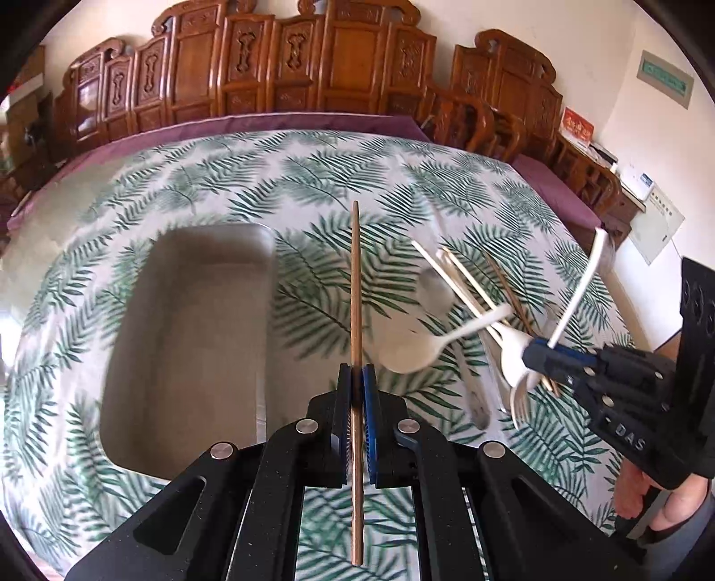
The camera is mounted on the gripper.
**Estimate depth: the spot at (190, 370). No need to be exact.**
192mm

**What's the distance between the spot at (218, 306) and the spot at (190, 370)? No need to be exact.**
65mm

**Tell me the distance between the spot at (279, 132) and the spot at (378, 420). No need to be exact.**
593mm

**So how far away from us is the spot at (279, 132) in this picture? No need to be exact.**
483mm

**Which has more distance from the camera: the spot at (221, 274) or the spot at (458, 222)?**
The spot at (458, 222)

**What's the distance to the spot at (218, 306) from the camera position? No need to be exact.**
230mm

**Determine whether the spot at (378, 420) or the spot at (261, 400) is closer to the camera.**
The spot at (378, 420)

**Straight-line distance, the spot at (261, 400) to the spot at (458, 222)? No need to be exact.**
345mm

